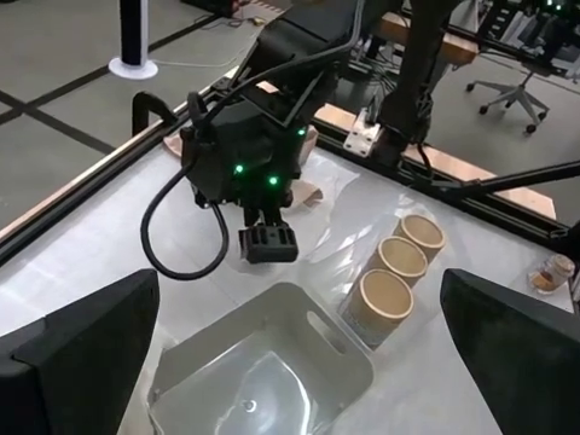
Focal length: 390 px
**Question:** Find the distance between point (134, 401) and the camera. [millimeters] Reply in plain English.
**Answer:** From where the picture was taken, point (134, 401) is about 297 millimeters away.

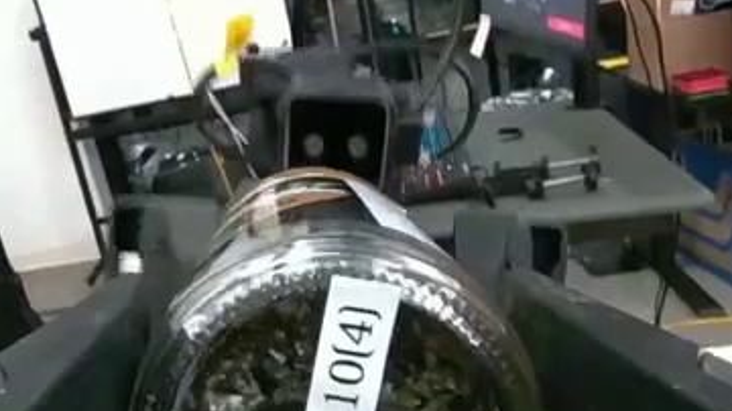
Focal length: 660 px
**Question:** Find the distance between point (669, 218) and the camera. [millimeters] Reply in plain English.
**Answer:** From where the picture was taken, point (669, 218) is about 936 millimeters away.

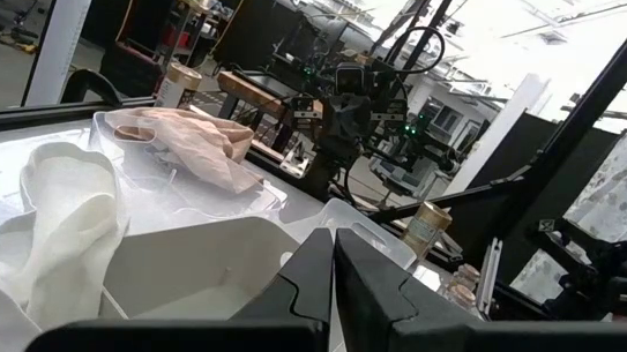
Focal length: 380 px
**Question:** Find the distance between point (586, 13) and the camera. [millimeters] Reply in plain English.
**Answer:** From where the picture was taken, point (586, 13) is about 3855 millimeters away.

